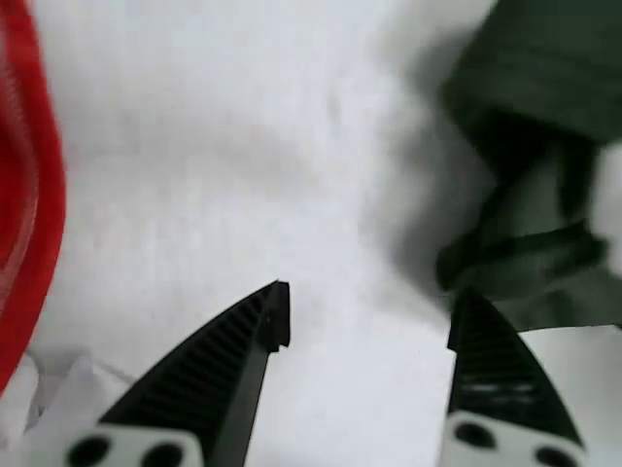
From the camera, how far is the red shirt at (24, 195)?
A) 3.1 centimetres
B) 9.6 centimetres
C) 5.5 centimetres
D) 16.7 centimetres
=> D
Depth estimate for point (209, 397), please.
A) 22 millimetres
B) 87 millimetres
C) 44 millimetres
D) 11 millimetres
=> B
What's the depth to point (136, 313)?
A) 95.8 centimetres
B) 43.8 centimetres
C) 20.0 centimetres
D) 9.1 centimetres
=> C
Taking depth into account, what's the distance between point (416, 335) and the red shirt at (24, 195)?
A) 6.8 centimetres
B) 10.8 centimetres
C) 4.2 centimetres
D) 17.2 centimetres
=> D
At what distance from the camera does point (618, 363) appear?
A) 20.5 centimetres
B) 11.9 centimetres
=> A
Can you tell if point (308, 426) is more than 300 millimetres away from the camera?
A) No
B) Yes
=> A
